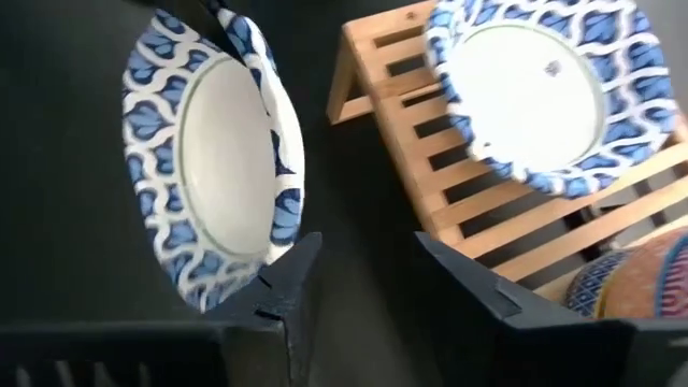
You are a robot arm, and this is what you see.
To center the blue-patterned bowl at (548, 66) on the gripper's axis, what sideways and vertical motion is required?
Right: 16 cm and up: 5 cm

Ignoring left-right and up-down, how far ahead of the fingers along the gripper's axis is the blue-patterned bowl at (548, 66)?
21 cm

